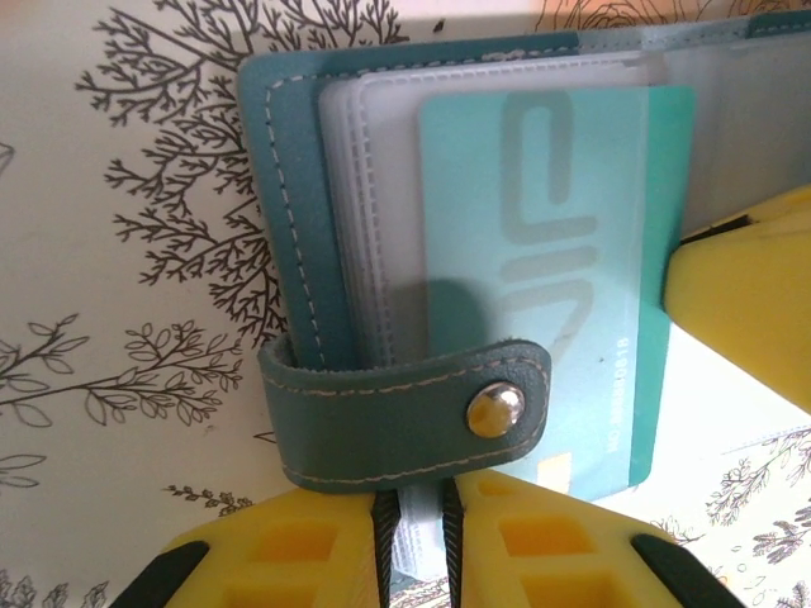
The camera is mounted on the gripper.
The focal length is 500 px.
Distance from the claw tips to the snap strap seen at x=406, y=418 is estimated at 1 in.
